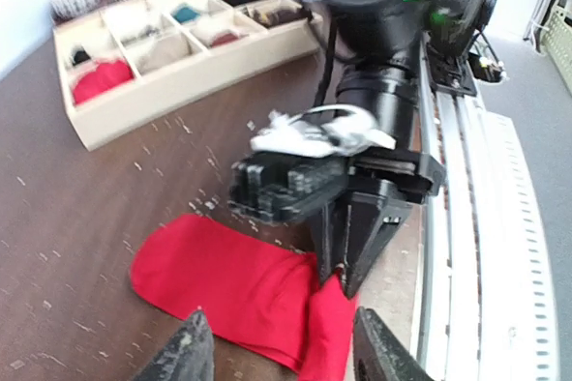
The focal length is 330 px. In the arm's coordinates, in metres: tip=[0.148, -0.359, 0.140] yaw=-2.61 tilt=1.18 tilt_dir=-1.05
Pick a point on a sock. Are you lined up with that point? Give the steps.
Sock: pixel (255, 289)
Going straight down, the gripper lands at: (282, 364)
Offset right in the image ≈ -0.019 m
Offset up in the image ≈ 0.054 m
Image right, in the arm's axes = (cos(yaw), sin(yaw)) = (cos(-2.61), sin(-2.61)) = (-0.862, -0.507)
Image up, in the arm's axes = (-sin(yaw), cos(yaw)) = (0.507, -0.862)
Move = offset right × image right + offset up × image up = -0.019 × (-0.862, -0.507) + 0.054 × (0.507, -0.862) = (0.044, -0.037) m
Goal = tip + move = (0.148, -0.359) + (0.044, -0.037) = (0.192, -0.396) m
Length of the move = √(0.044² + (-0.037)²) = 0.057 m
Lined up (within 0.02 m)? 0.057 ≥ 0.02, so no
